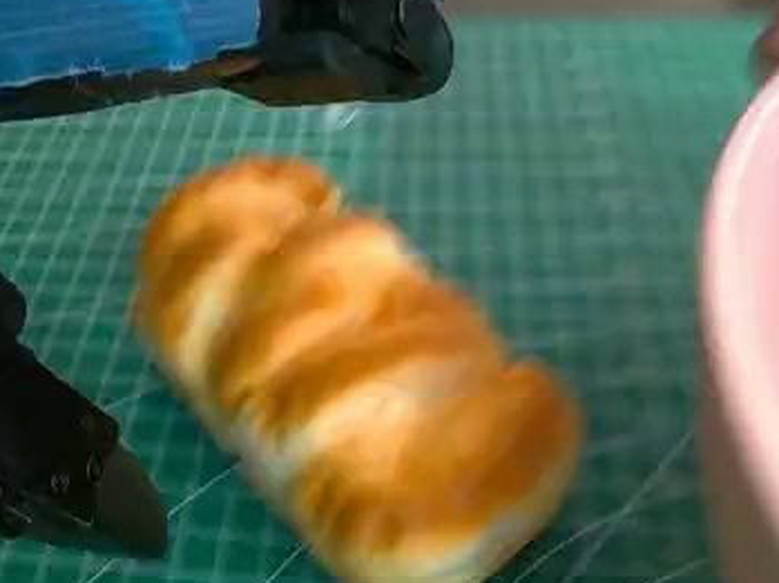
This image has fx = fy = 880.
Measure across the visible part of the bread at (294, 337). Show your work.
True span ≈ 10.3 cm
Endpoints: (154, 210), (524, 546)
Span in pixels = √((524 - 154)² + (546 - 210)²) = 500 px
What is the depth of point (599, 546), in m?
0.184
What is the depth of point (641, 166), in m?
0.271
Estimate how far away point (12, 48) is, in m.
0.064
